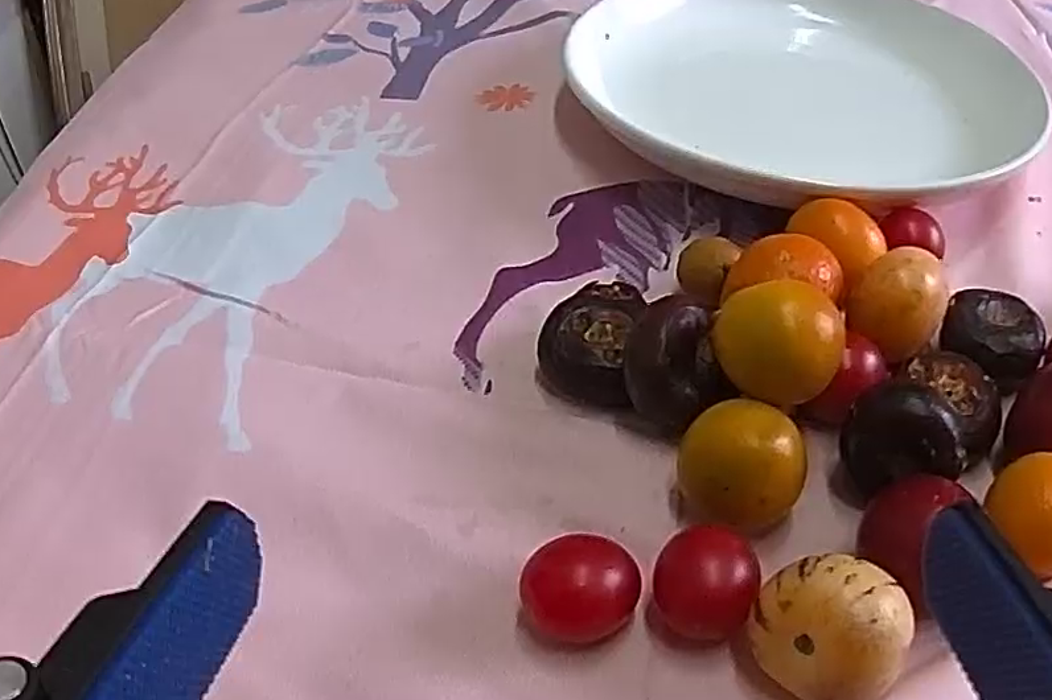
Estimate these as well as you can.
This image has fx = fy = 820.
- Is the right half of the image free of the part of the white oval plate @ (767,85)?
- No.
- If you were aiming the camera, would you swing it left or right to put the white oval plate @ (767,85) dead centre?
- Right.
